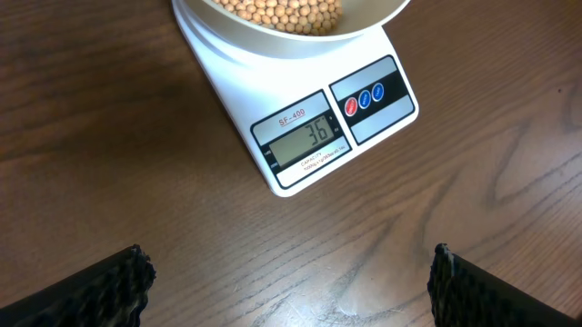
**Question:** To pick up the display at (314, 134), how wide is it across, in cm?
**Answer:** Roughly 1.8 cm.

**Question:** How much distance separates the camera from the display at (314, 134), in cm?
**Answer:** Roughly 23.1 cm.

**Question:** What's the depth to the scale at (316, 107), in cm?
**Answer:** Roughly 23.2 cm.

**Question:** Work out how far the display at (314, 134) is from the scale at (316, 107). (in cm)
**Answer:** Roughly 2.2 cm.

